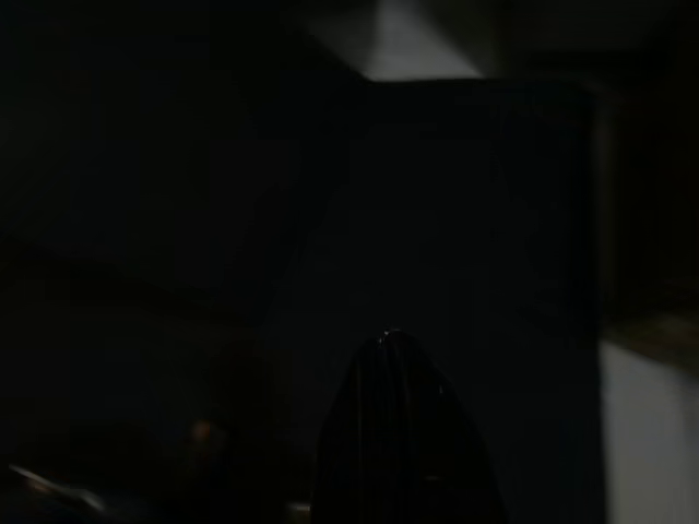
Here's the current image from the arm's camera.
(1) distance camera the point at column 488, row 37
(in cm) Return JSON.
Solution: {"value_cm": 83.5}
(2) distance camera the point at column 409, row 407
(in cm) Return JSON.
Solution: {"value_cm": 8.3}
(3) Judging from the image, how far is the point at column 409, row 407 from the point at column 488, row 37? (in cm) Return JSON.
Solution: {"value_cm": 90.9}
